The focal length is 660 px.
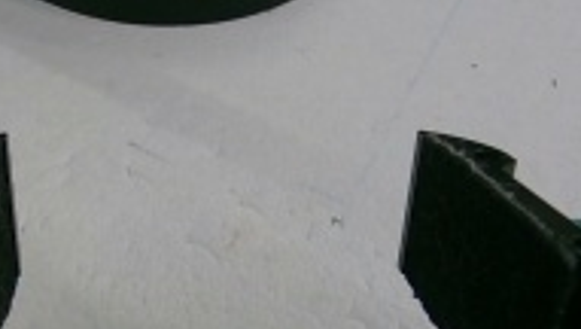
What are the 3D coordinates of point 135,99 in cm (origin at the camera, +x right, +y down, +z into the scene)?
(-5.0, -2.1, 20.8)

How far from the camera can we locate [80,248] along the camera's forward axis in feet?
0.547

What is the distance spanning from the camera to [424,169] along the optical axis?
112mm

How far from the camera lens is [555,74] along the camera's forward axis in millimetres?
244

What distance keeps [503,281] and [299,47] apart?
0.158m

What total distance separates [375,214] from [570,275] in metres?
0.111

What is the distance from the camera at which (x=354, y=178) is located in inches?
7.79

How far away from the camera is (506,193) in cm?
9.2

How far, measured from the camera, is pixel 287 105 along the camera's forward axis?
21.6cm

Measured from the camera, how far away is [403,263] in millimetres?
123

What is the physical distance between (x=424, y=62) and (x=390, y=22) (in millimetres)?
23

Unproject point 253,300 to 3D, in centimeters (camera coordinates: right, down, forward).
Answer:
(-0.9, 3.4, 16.5)

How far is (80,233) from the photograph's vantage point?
0.170 metres

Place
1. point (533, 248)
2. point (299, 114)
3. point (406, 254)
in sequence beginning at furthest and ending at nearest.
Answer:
point (299, 114) → point (406, 254) → point (533, 248)

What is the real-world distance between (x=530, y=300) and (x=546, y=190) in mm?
128

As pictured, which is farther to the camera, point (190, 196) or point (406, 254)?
point (190, 196)

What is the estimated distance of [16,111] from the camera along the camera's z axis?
0.645ft

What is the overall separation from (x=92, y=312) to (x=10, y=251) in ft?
0.193

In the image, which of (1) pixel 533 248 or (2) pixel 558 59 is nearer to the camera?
(1) pixel 533 248

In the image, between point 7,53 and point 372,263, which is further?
point 7,53

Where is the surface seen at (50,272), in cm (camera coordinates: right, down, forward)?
(-6.1, 2.7, 16.0)

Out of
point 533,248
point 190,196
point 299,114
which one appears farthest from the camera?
point 299,114

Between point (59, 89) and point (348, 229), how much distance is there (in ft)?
0.331
